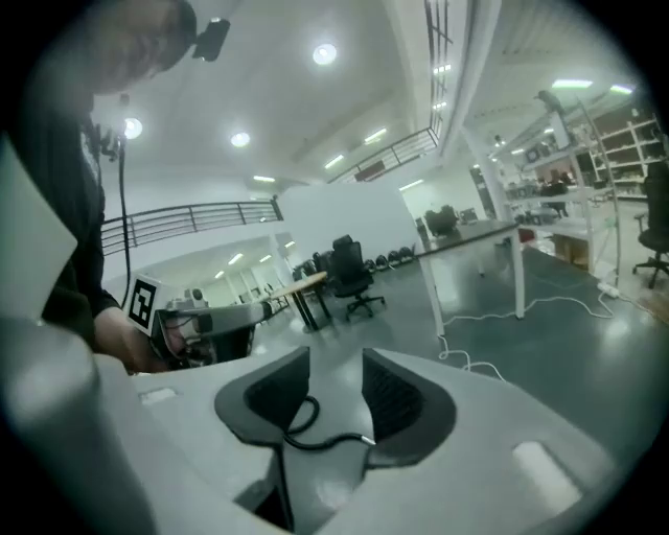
How far away from the viewer does the spot at (462, 156) sit?
Options: 0.72 m | 2.13 m | 3.68 m | 1.24 m
Answer: 3.68 m
I'd like the distance from the camera to the spot at (249, 176).
Options: 4.66 m | 9.88 m
Answer: 4.66 m
I wonder if the spot at (375, 140) is further away from the camera than the spot at (430, 148).
Options: No | Yes
Answer: Yes
need distance the spot at (462, 156) to the spot at (309, 401)
Options: 6.95 m | 4.95 m
Answer: 6.95 m
How far is the spot at (309, 401) from me, looking through this camera?
Options: 1.04 m | 0.72 m
Answer: 1.04 m
How far off is the spot at (430, 148) from the spot at (448, 189)?
Options: 1.56 m | 2.39 m | 3.67 m
Answer: 1.56 m
What is the depth value of the spot at (448, 189)?
Options: 0.98 m | 4.53 m | 9.75 m | 2.10 m
Answer: 4.53 m
In the actual world, the spot at (249, 176) is how far from the spot at (281, 226)?
Options: 8.70 m | 4.37 m | 1.10 m | 2.19 m
Answer: 2.19 m
